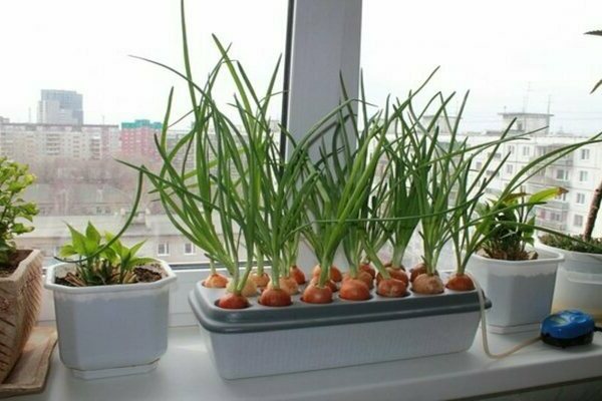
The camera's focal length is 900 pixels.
How much distance separates the camera from the hydroponic growing tray near 333,331?
A) 3.9 feet B) 2.0 feet
=> A)
For this image, is the plastic hose less than 7 feet away from the camera?
A) No B) Yes
=> B)
Which would the camera see as farther away: the spot at pixel 516,300 or the gray tray lid?
A) the gray tray lid B) the spot at pixel 516,300
=> B)
